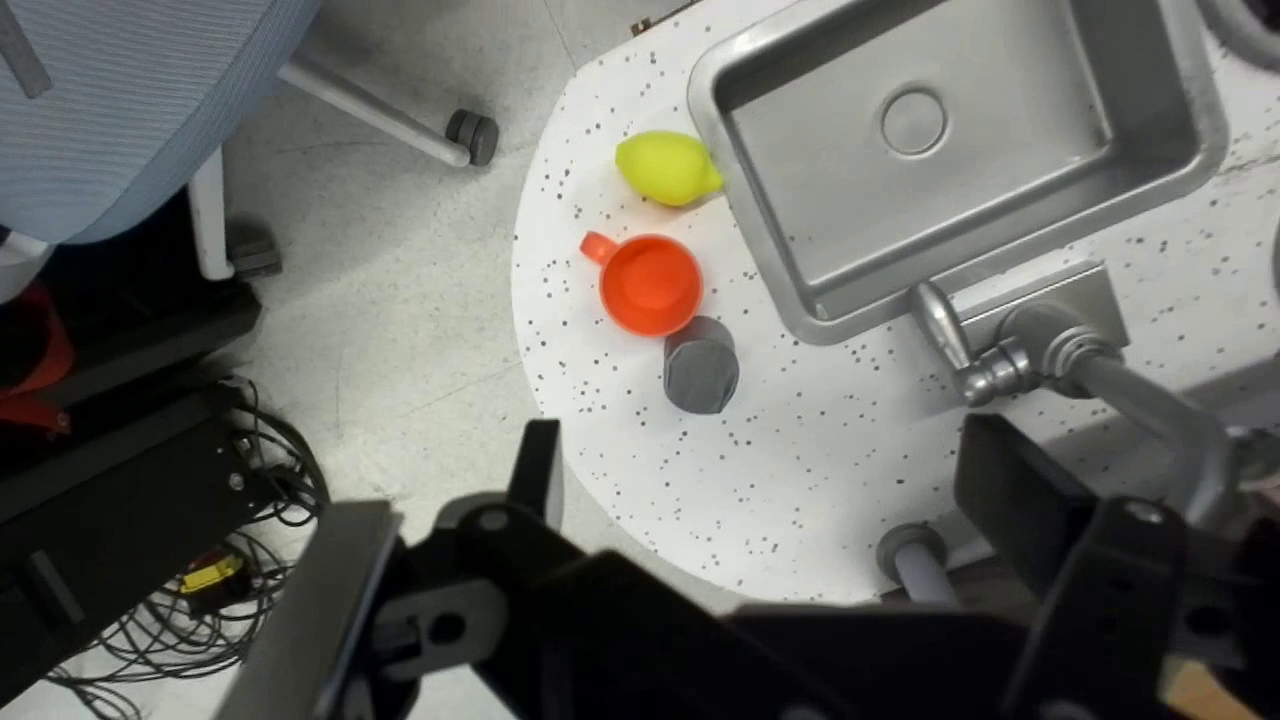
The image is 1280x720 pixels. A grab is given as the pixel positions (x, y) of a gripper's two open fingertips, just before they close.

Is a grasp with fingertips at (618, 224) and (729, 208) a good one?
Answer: No

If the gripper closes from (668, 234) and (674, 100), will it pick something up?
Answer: No

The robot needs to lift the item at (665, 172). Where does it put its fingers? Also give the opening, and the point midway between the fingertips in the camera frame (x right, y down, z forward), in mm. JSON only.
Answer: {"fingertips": [[632, 202], [710, 134]], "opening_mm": 58, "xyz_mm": [18, -110, 419]}

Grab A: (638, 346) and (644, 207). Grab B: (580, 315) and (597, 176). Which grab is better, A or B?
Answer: A

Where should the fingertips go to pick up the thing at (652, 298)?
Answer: [[587, 282], [723, 271]]

